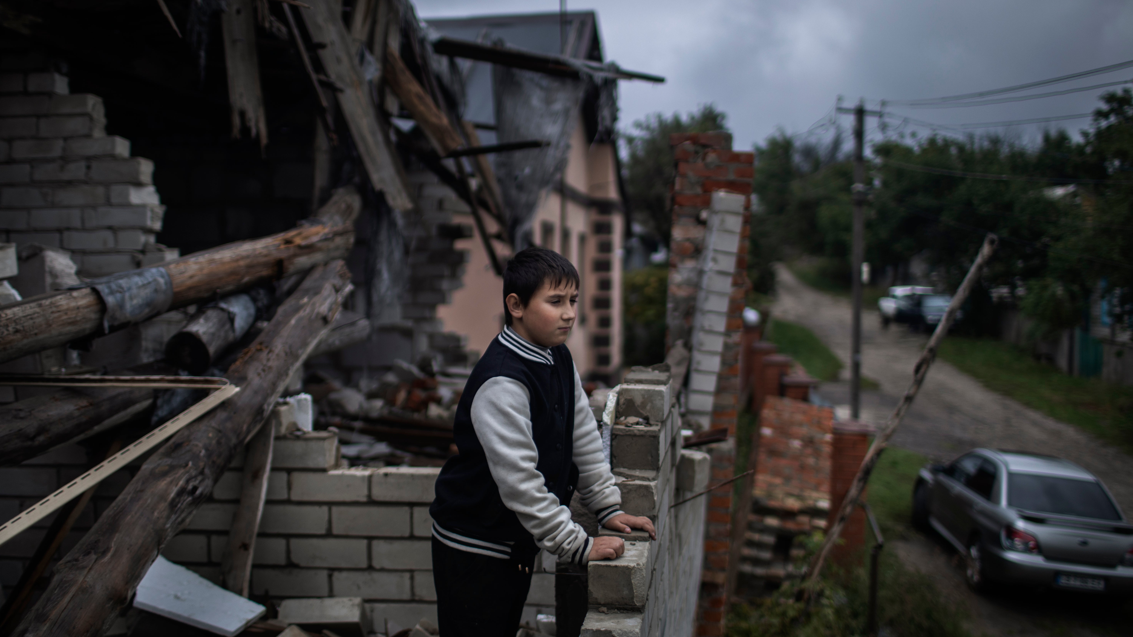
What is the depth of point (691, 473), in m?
3.492
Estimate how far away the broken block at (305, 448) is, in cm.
362.3
